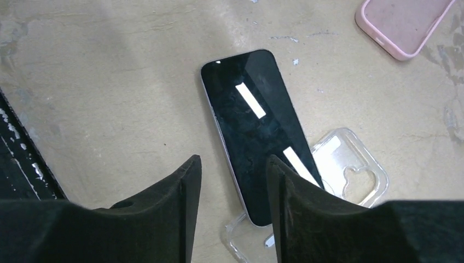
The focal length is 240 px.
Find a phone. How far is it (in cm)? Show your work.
Location: (260, 130)
Endpoints: (224, 149), (298, 120)
Span in the image = √((298 - 224)² + (149 - 120)²) = 79 px
Actual span ≈ 7.1 cm
Depth = focal length · actual span / span in the image = 240 · 7.1 / 79 = 21.6 cm
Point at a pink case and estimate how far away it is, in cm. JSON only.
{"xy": [400, 22], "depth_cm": 24.8}
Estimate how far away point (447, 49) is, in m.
0.259
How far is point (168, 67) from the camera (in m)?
0.207
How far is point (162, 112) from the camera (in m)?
0.203
